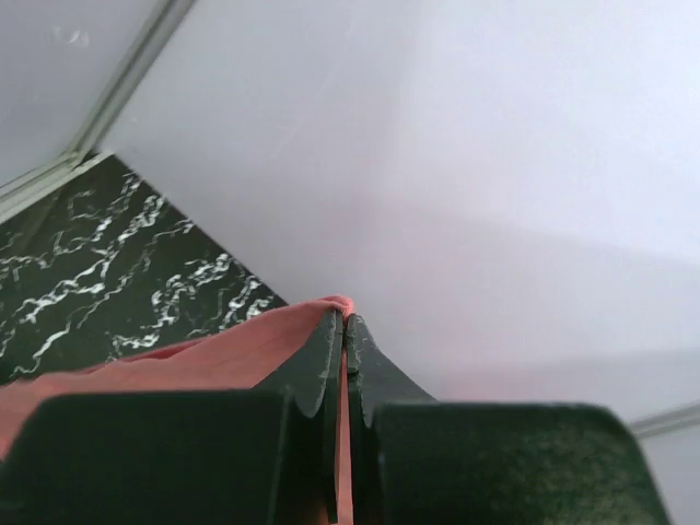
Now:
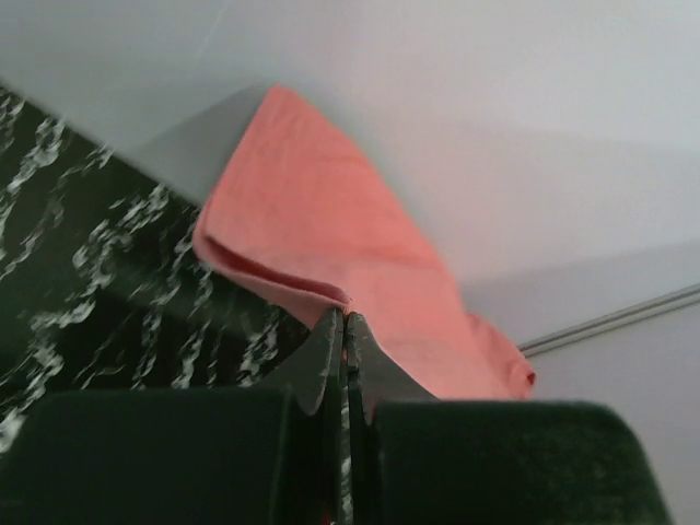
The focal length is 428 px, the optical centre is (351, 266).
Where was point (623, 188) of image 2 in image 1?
[625, 286]
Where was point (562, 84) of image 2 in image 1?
[558, 192]
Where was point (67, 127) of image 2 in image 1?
[166, 201]
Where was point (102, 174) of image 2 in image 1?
[184, 238]
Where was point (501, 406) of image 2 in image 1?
on the gripper
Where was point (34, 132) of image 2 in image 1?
[143, 202]
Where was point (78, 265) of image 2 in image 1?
[154, 302]
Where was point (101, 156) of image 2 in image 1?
[186, 225]
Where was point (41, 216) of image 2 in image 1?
[135, 262]
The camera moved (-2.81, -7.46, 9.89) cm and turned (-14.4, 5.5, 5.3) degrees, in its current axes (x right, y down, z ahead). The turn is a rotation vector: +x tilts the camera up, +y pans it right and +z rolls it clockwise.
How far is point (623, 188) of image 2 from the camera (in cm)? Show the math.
Match in image 1: (625, 286)
Lens distortion: small
With the camera's turn undone = (625, 286) rotated by (14.4, -5.5, -5.3) degrees = (572, 156)
Parallax in x = 572 - 623 = -51 px
Pixels from centre = 572 - 351 = 221 px
Depth = (focal length × move right - pixels from centre × move ahead) / parallax = (428 × (-2.81) - 221 × 9.89) / (-51) = (-1202.68 - 2185.69) / (-51) = -3388.37 / (-51) = 66.4 cm
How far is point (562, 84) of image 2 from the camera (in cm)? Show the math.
Match in image 1: (558, 192)
Lens distortion: small
With the camera's turn undone = (558, 192) rotated by (14.4, -5.5, -5.3) degrees = (511, 61)
Parallax in x = 511 - 562 = -51 px
Pixels from centre = 511 - 351 = 160 px
Depth = (focal length × move right - pixels from centre × move ahead) / parallax = (428 × (-2.81) - 160 × 9.89) / (-51) = (-1202.68 - 1582.4) / (-51) = -2785.08 / (-51) = 54.6 cm
